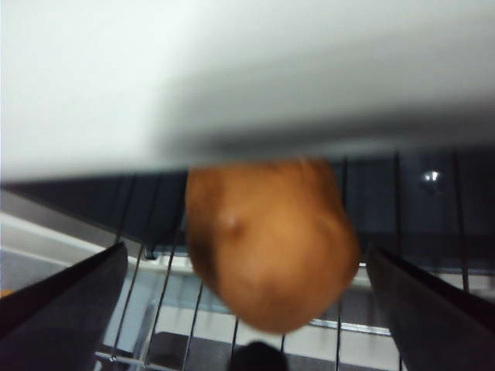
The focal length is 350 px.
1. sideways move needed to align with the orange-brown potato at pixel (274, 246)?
right 0.6 cm
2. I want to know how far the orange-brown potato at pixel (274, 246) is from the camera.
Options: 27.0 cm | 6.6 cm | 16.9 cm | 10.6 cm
10.6 cm
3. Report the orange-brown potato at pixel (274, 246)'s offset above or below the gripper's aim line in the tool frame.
up 1.7 cm
